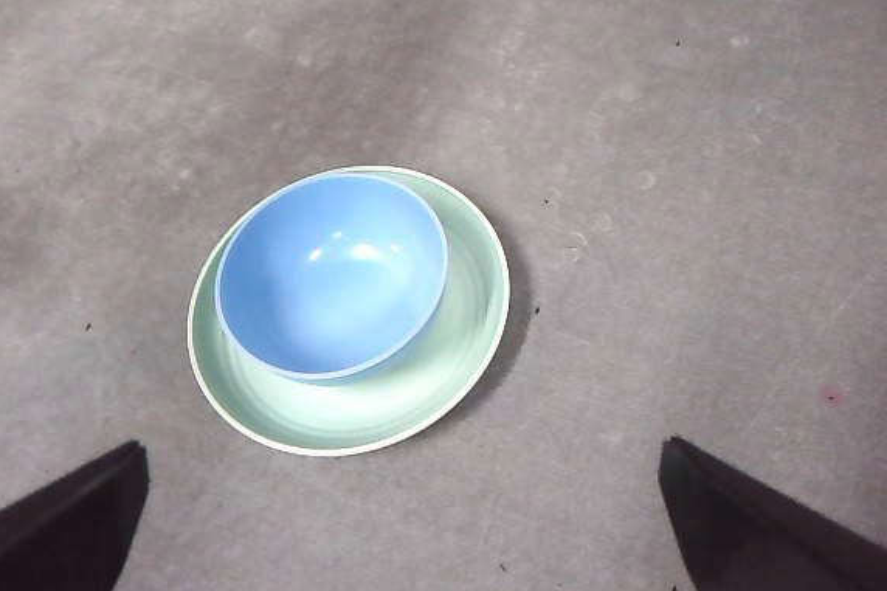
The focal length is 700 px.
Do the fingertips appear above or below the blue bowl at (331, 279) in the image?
Below

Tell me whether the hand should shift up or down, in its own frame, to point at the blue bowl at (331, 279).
Down

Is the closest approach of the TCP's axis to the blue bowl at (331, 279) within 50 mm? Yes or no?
No

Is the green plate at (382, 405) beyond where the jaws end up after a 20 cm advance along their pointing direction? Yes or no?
Yes

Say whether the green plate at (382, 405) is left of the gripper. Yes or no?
Yes

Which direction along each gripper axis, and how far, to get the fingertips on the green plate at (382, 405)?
0.013 m to the left, 0.138 m down and 0.255 m forward

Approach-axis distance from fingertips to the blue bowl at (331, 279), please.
Around 0.329 m

